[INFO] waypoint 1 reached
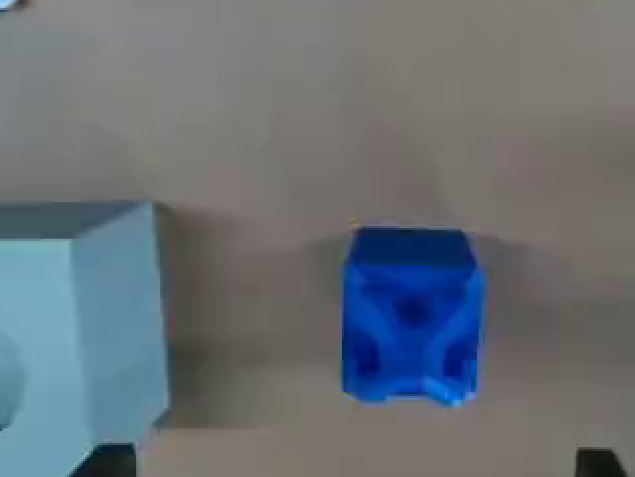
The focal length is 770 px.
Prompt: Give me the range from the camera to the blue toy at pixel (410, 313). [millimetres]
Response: The blue toy at pixel (410, 313) lies at roughly 245 mm from the camera.

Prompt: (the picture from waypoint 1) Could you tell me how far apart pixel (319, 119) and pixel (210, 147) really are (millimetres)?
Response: Pixel (319, 119) and pixel (210, 147) sit about 46 mm from each other.

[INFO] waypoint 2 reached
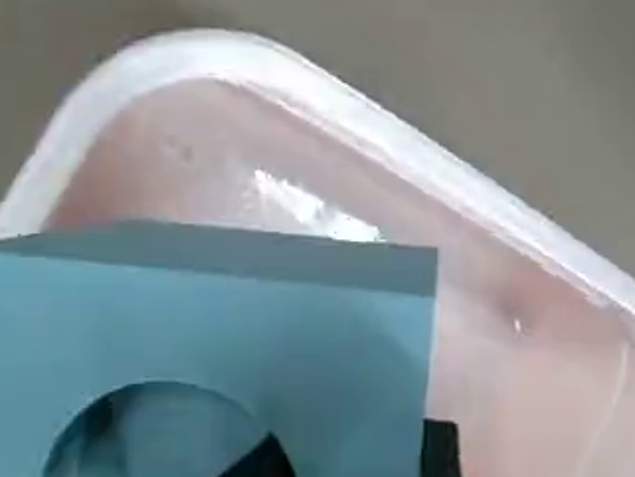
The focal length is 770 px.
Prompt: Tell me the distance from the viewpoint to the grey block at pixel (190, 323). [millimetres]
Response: The depth of the grey block at pixel (190, 323) is 145 mm.

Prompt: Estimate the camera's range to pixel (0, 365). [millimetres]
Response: Relative to the camera, pixel (0, 365) sits at a depth of 152 mm.

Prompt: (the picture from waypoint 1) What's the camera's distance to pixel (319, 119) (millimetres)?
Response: The camera is separated from pixel (319, 119) by 313 mm.

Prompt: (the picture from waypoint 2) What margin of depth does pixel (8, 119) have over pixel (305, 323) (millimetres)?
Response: Behind pixel (305, 323), at a greater camera distance, sits pixel (8, 119), by 238 mm.

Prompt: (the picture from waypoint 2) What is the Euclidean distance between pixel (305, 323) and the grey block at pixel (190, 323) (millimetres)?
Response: The direct distance between pixel (305, 323) and the grey block at pixel (190, 323) works out to 21 mm.

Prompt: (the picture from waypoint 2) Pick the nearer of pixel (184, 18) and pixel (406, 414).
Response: Between pixel (184, 18) and pixel (406, 414), the one that comes first in depth is pixel (406, 414).

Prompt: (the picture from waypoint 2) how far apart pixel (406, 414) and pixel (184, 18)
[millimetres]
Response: Measured in 3D, the distance from pixel (406, 414) to pixel (184, 18) is 297 mm.

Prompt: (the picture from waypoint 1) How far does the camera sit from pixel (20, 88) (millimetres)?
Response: Seen from the camera, pixel (20, 88) lies at a depth of 325 mm.

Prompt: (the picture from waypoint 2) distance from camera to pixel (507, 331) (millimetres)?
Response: The camera sees pixel (507, 331) at a depth of 461 mm.

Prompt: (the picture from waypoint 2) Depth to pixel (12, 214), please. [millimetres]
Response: Pixel (12, 214) has a depth from the camera of 243 mm.

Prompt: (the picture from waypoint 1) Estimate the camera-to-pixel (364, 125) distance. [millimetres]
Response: Along the camera's viewing axis, pixel (364, 125) is 311 mm out.

